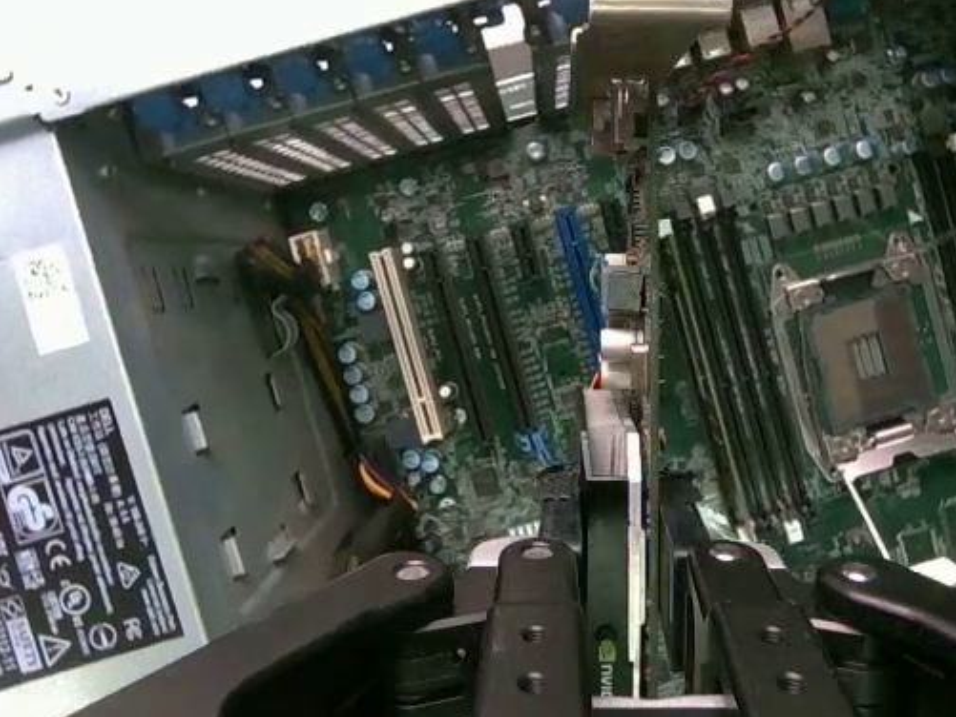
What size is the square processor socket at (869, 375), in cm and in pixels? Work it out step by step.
Real size ≈ 5.6 cm
Edges: (851, 301), (881, 420)
Size in the image = √((881 − 851)² + (420 − 301)²) = 123 px
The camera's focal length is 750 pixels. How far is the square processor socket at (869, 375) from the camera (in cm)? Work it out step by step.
Depth = focal length × real size / size in the image = 750 × 5.6 / 123 = 34.1 cm
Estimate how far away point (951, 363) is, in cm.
34.6
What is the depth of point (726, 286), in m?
0.34
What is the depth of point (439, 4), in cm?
18.8
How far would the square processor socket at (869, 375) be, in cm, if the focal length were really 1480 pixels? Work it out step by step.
Depth = focal length × real size / size in the image = 1480 × 5.6 / 123 = 67.4 cm
